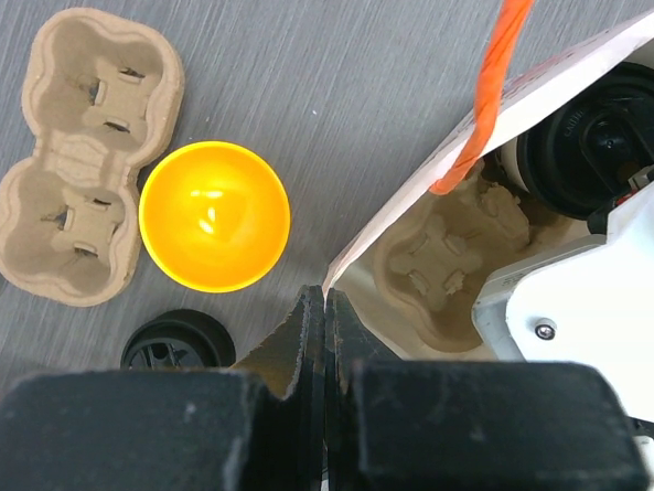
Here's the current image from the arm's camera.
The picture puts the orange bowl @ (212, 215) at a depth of 35.2 cm.
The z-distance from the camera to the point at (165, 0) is 35.7 cm.
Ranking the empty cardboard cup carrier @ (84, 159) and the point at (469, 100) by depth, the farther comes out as the point at (469, 100).
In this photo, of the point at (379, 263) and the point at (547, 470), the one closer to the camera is the point at (547, 470).
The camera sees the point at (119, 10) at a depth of 35.7 cm.
